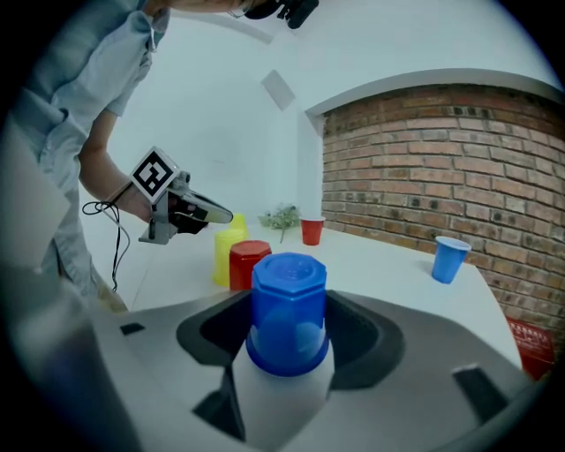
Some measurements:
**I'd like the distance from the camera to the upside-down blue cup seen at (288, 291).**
6.6 centimeters from the camera.

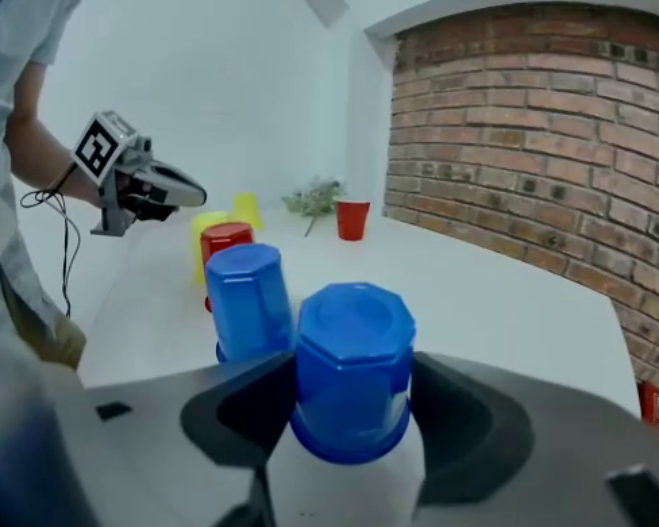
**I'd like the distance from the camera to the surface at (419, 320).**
17.9 centimeters from the camera.

